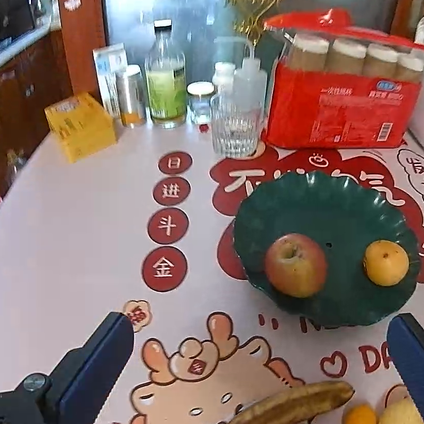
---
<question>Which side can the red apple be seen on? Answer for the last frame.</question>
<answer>Right</answer>
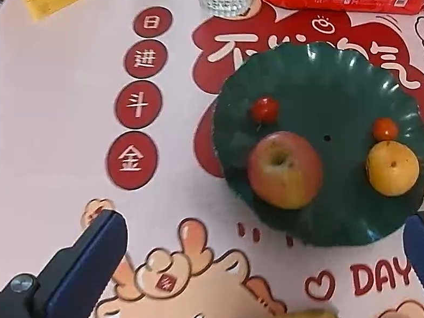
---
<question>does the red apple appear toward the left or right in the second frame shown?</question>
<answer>Right</answer>
